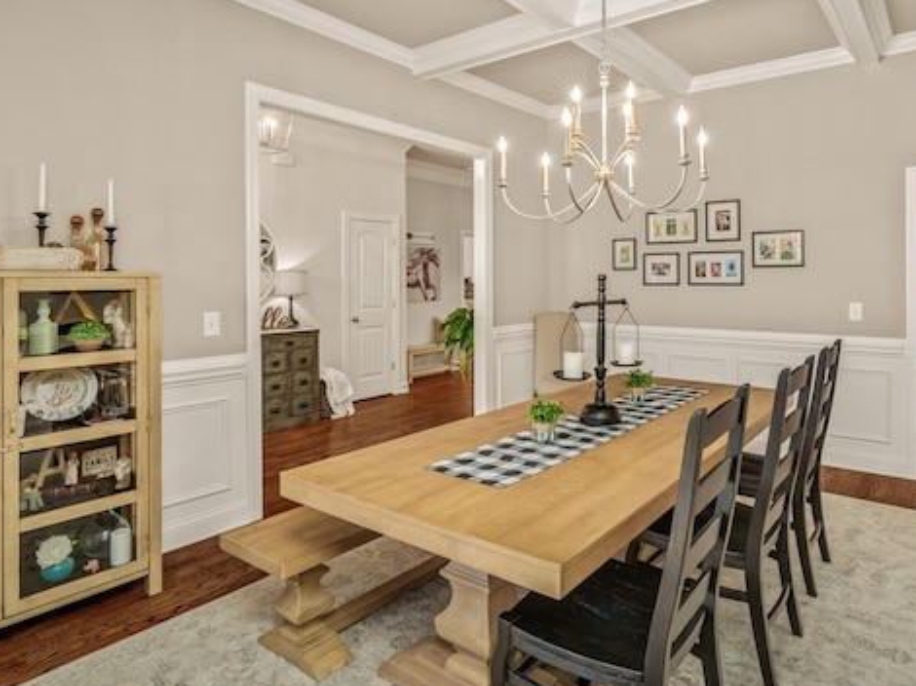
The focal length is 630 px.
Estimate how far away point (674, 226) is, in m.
4.914
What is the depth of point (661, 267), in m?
4.973
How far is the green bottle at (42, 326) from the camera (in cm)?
229.5
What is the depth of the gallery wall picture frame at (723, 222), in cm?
468.0
